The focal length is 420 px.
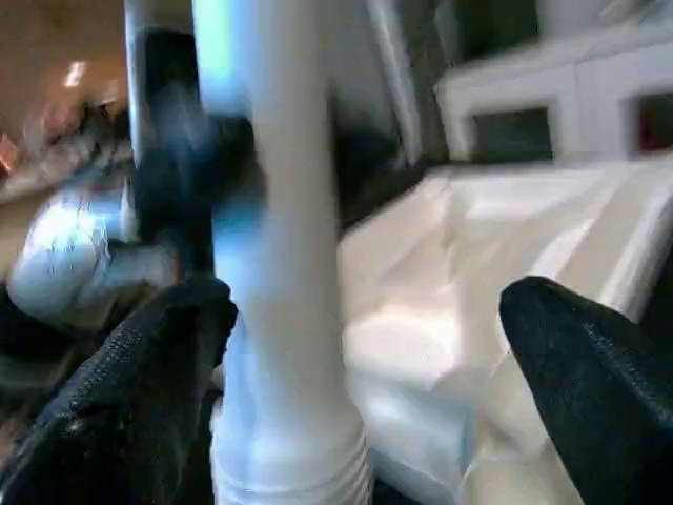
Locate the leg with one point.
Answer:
(279, 264)

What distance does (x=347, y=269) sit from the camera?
52.1cm

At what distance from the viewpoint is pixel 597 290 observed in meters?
0.342
